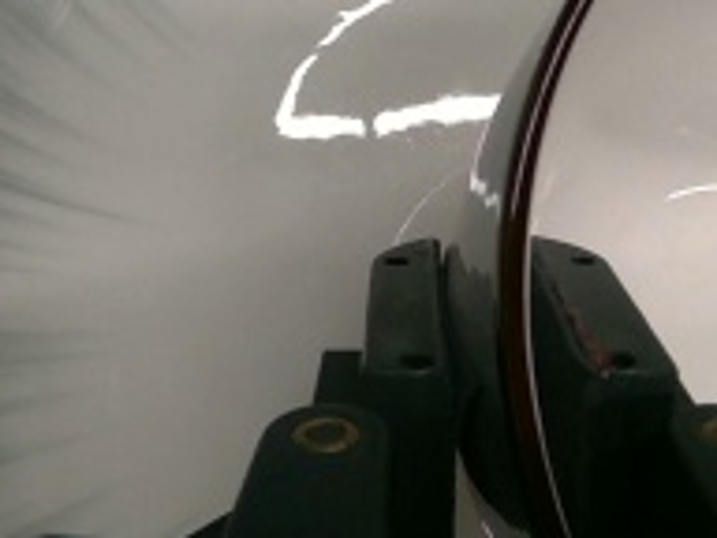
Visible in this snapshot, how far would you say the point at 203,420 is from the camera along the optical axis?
0.424ft

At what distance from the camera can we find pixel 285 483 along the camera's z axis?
0.066m

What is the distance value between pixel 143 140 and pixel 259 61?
2.3 centimetres

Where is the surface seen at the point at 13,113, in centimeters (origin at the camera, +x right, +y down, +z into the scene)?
(-4.8, -2.2, 11.5)

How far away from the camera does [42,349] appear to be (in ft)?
0.400

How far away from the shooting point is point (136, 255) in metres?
0.129

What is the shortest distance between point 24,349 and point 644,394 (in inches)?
3.50

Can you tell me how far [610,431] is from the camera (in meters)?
0.073

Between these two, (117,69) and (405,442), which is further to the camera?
(117,69)

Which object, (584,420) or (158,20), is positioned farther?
(158,20)

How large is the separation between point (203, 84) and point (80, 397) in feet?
0.172

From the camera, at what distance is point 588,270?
0.299 feet

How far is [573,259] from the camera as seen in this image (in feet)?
0.307

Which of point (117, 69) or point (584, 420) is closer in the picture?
point (584, 420)

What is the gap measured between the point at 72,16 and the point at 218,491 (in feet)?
0.243

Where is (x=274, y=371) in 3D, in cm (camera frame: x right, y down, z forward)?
(-1.3, 1.7, 13.2)

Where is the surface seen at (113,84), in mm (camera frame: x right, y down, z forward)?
(-37, -28, 126)

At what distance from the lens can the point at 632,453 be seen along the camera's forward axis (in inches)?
2.91

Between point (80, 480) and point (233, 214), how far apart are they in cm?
4.7

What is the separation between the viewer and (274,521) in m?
0.062
